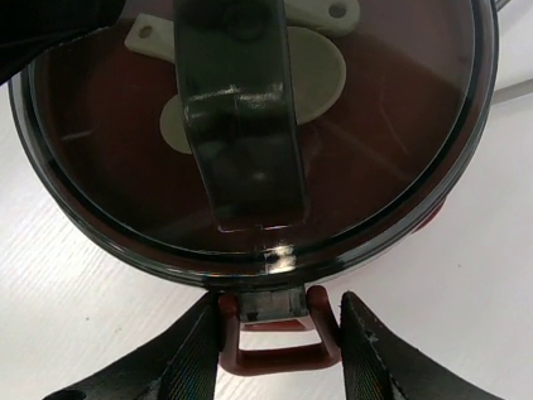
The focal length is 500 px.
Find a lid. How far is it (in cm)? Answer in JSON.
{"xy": [373, 52], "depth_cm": 15.2}
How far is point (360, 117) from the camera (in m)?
0.15
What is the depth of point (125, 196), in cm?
14.4
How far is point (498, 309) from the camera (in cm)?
30.0
